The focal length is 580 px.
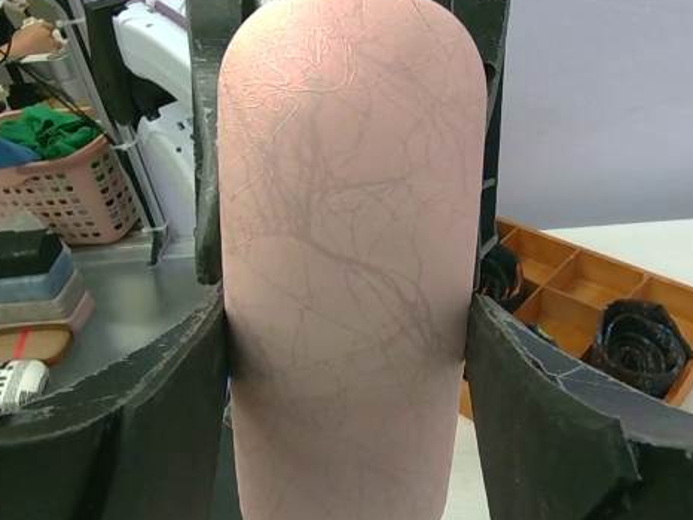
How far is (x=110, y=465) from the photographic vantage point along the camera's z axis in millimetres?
74

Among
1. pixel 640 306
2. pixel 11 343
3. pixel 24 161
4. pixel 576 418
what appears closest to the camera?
pixel 576 418

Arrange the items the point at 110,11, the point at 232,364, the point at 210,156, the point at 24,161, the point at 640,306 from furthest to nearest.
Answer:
the point at 24,161 > the point at 640,306 > the point at 110,11 > the point at 210,156 > the point at 232,364

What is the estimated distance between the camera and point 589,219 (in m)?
0.87

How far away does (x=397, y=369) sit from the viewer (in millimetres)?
134

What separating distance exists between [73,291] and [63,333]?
0.06 meters

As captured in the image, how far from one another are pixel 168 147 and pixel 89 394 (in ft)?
1.57

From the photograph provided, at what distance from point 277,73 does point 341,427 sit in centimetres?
8.1

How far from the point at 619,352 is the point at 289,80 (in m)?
0.55

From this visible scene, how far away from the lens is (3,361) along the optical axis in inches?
27.41

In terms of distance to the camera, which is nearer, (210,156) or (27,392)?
(210,156)

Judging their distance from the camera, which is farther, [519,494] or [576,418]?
[519,494]

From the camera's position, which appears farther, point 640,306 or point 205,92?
point 640,306

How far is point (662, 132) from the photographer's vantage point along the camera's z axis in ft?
2.54

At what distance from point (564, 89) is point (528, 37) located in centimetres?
8.9

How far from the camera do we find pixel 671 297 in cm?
63.9

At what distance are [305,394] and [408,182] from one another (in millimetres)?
54

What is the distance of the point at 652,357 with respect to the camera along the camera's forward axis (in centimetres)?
54.6

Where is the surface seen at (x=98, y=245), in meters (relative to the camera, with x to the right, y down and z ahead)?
(-0.392, -0.023, 0.924)

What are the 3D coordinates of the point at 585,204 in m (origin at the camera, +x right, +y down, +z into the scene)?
(0.355, -0.083, 0.852)

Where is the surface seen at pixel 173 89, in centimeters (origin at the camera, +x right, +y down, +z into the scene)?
(-13.3, -13.1, 44.4)

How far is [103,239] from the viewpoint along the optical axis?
0.92 metres

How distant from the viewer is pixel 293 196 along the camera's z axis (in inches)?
4.73
